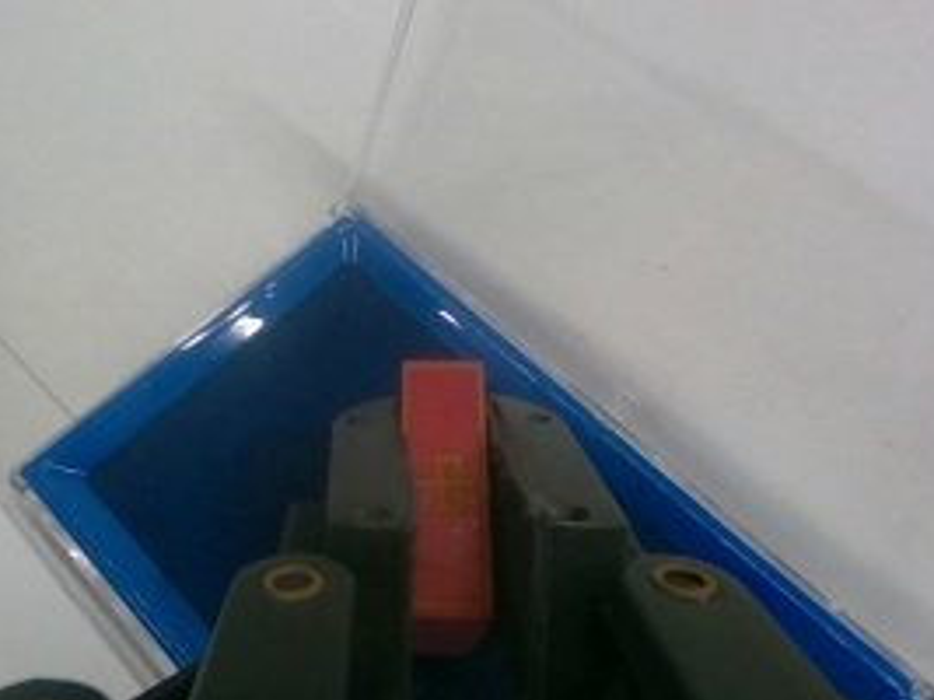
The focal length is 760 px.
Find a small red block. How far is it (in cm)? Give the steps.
Position in the image: (442, 390)
Edge pixels: (442, 360), (453, 651)
Span in pixels = √((453 - 442)² + (651 - 360)²) = 291 px
Real span ≈ 3.9 cm
Distance = focal length · real span / span in pixels = 760 · 3.9 / 291 = 10.2 cm
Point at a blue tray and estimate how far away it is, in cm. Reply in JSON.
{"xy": [169, 481], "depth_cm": 13.5}
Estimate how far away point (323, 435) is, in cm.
13.9
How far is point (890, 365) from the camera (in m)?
0.16
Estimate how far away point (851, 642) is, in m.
0.12
